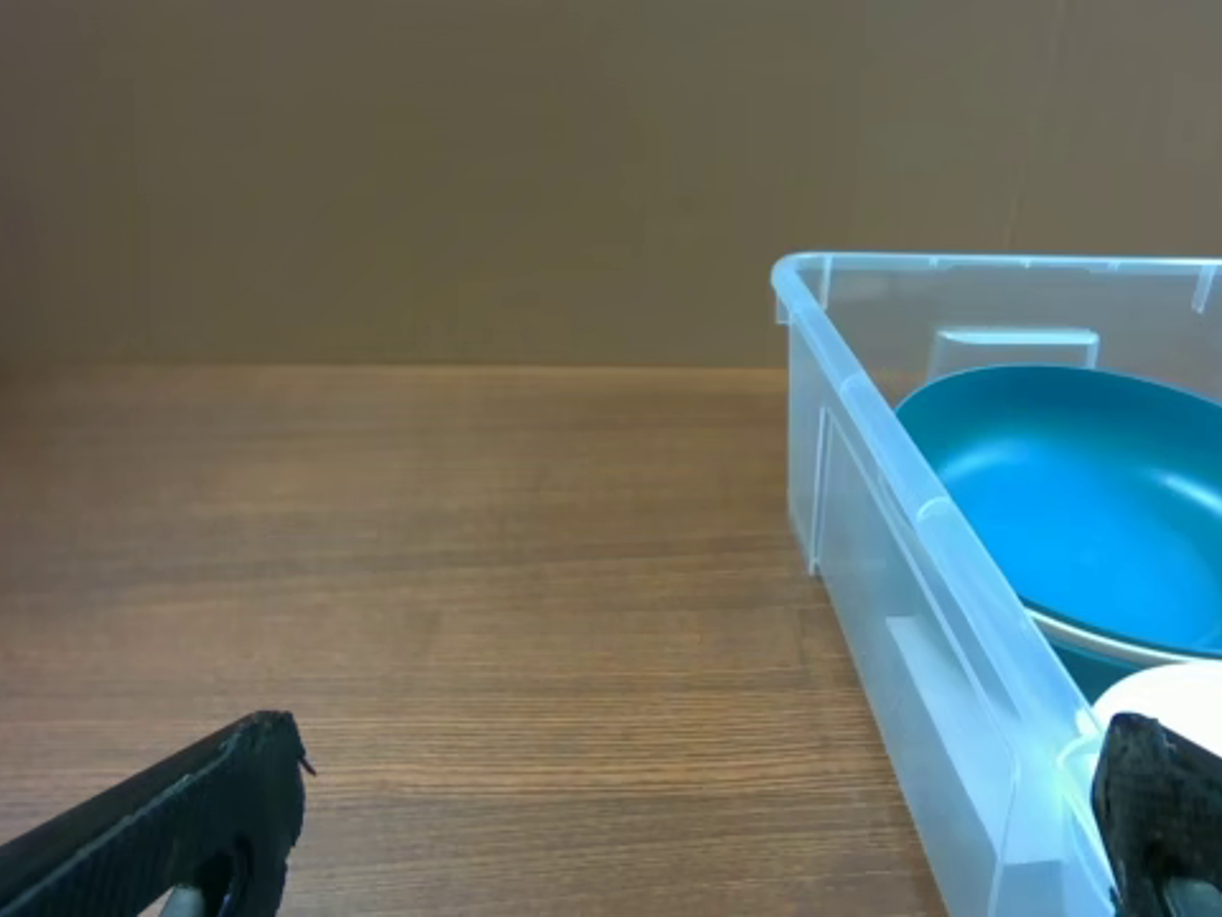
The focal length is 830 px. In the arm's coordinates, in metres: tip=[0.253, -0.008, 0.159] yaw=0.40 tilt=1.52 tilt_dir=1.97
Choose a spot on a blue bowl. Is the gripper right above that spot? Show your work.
Blue bowl: pixel (1187, 546)
Where the gripper would land: below the image
Gap right in the image ≈ 0.236 m
Gap up in the image ≈ 0.254 m
Image right, in the arm's axes = (cos(yaw), sin(yaw)) = (cos(0.40), sin(0.40)) = (0.921, 0.389)
Image up, in the arm's axes = (-sin(yaw), cos(yaw)) = (-0.389, 0.921)
Move = gap right × image right + gap up × image up = 0.236 × (0.921, 0.389) + 0.254 × (-0.389, 0.921) = (0.119, 0.326) m
Target = tip + move = (0.253, -0.008) + (0.119, 0.326) = (0.372, 0.318) m
Distance to move = √(0.119² + 0.326²) = 0.347 m
Lined up (within 0.02 m)? 0.347 ≥ 0.02, so no
